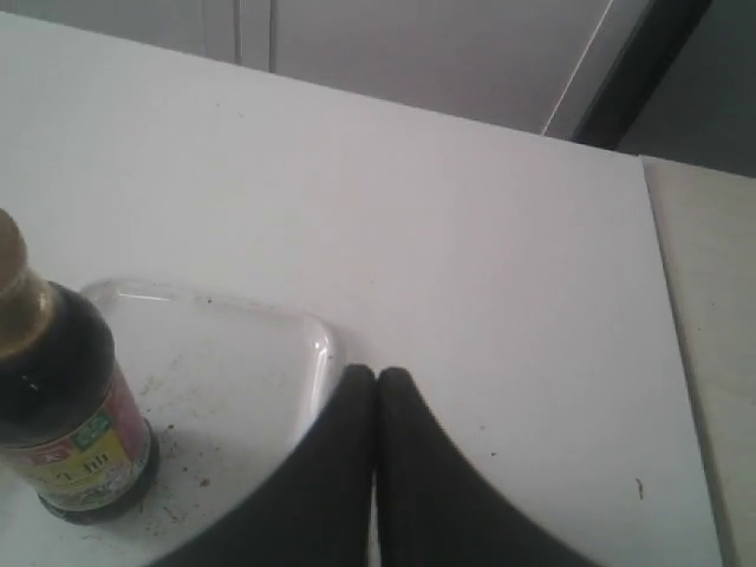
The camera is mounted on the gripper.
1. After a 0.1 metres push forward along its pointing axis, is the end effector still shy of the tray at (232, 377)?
yes
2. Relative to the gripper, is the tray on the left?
yes
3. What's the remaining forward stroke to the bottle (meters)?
0.112
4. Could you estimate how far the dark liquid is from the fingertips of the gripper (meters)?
0.165
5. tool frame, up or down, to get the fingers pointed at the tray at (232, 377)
down
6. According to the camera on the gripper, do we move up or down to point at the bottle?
down
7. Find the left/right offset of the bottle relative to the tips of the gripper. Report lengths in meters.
0.128 to the left
